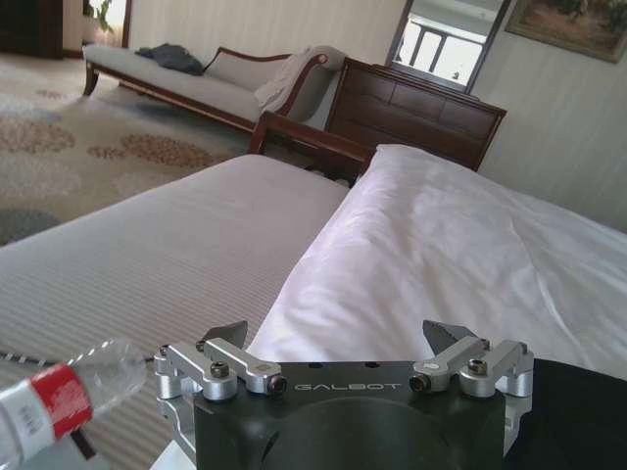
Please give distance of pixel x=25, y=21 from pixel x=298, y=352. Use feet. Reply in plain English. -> About 14.8 feet, straight-line.
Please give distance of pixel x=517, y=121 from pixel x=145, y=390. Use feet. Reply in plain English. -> About 10.7 feet, straight-line.
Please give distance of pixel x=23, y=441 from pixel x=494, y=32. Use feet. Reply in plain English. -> About 11.0 feet, straight-line.
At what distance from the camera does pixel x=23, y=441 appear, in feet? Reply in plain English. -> It's 1.0 feet away.
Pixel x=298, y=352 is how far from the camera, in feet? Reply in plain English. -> About 1.1 feet from the camera.
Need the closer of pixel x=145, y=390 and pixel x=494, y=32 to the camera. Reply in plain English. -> Should be pixel x=145, y=390.
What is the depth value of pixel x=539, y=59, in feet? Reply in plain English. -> Maybe 9.2 feet.
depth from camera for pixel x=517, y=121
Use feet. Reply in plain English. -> About 9.8 feet.
